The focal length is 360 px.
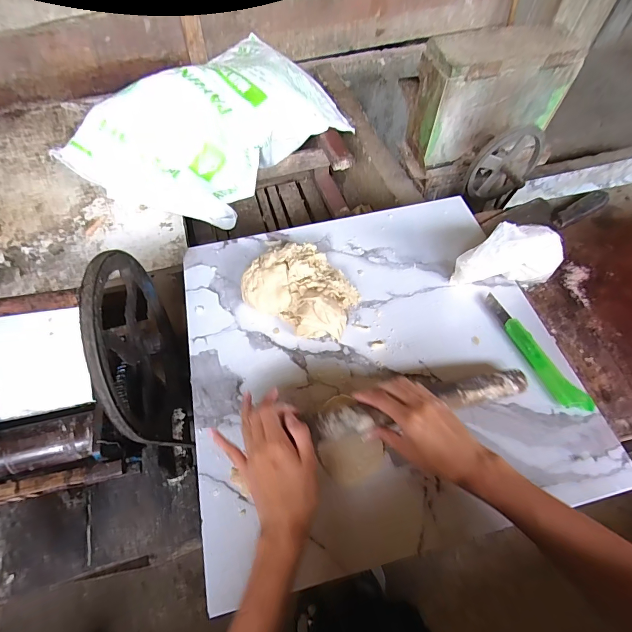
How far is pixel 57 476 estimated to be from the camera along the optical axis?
41.2cm

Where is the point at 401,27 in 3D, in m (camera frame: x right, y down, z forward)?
(0.336, -1.129, 1.442)

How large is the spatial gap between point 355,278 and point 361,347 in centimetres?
12.1

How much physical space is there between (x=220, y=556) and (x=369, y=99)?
1682 millimetres

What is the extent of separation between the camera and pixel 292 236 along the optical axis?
0.607 meters

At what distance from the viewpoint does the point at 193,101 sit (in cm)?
87.9

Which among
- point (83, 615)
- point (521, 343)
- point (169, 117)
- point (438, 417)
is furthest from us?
point (83, 615)

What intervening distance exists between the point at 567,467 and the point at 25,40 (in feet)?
5.420

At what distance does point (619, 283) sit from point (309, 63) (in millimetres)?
1320

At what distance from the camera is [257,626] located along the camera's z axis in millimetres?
272

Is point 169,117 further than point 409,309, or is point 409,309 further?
point 169,117

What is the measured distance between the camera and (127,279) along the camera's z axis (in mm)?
510

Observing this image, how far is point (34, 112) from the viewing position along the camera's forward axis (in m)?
1.166

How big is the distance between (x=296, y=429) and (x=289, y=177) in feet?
3.485

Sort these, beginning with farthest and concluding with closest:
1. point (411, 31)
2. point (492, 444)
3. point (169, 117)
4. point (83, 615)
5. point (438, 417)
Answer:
point (411, 31)
point (83, 615)
point (169, 117)
point (492, 444)
point (438, 417)

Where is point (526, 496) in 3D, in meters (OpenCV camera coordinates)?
(0.190, 0.163, 0.312)

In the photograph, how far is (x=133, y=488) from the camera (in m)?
0.609

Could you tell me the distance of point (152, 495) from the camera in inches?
23.81

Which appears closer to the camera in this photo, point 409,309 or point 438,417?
point 438,417

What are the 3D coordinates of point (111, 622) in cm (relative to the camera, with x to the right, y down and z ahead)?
(-57.2, 86.2, 98.3)

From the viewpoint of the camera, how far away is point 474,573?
1.004 meters

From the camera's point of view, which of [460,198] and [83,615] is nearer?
[460,198]

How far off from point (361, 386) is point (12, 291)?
0.828m
